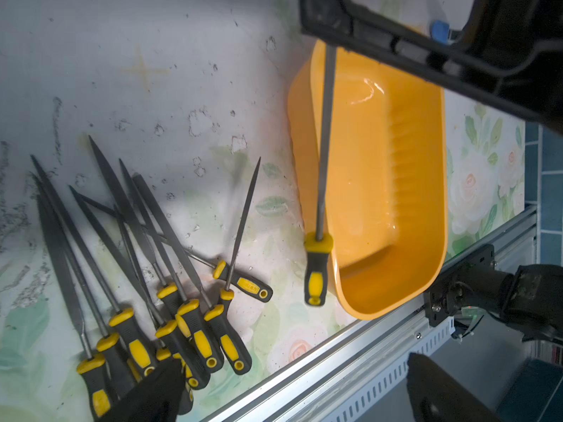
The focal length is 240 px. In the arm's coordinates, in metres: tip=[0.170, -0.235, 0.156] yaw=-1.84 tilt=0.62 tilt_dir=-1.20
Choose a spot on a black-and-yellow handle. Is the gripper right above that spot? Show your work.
Black-and-yellow handle: at (90, 368)
Going straight down, the gripper lands at: (221, 264)
Error right in the image ≈ -0.096 m
Error up in the image ≈ -0.061 m
Image right, in the arm's axes = (cos(yaw), sin(yaw)) = (cos(-1.84), sin(-1.84)) = (-0.266, -0.964)
Image up, in the arm's axes = (-sin(yaw), cos(yaw)) = (0.964, -0.266)
Move = error right × image right + error up × image up = -0.096 × (-0.266, -0.964) + (-0.061) × (0.964, -0.266) = (-0.033, 0.109) m
New position = tip + move = (0.170, -0.235) + (-0.033, 0.109) = (0.137, -0.126) m
Length of the move = √((-0.033)² + 0.109²) = 0.114 m
Lined up (within 0.02 m)? 0.114 ≥ 0.02, so no
